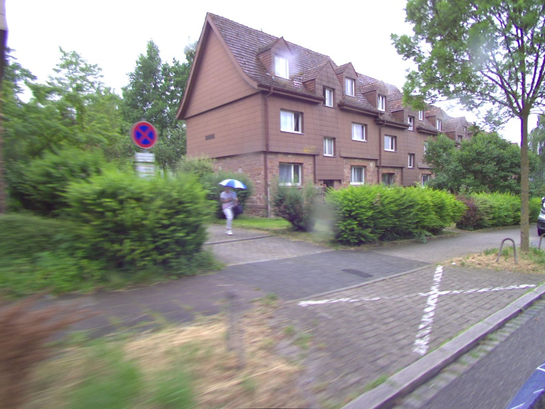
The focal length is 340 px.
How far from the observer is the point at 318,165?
18905 millimetres

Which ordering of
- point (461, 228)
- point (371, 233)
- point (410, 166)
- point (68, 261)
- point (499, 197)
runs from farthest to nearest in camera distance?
point (410, 166) > point (499, 197) > point (461, 228) > point (371, 233) > point (68, 261)

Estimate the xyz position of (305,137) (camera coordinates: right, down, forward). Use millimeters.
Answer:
(1797, -3499, 18181)

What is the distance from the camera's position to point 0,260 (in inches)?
193

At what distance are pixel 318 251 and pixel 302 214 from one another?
300 centimetres

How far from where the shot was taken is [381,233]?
10.7m

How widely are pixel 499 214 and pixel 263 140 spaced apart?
11.6 m

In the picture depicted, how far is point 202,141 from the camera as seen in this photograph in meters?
20.7

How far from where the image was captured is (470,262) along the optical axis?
7514mm

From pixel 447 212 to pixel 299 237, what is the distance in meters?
6.17

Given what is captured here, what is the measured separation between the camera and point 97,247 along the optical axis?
17.9 feet

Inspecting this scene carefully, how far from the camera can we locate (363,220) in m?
9.17

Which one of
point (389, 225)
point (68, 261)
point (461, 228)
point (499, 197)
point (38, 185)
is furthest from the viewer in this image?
point (499, 197)

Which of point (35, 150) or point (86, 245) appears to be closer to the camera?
point (86, 245)

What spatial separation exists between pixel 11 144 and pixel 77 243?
10.8 metres

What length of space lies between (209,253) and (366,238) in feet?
14.5

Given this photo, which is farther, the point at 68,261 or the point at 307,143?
the point at 307,143

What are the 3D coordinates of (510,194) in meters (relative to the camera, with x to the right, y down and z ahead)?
(12.44, -0.51, 17.55)

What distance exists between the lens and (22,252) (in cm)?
521

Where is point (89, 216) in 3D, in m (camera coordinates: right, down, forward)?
(-2.79, 0.18, 5.20)

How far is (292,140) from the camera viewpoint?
690 inches

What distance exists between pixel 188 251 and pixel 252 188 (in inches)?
357
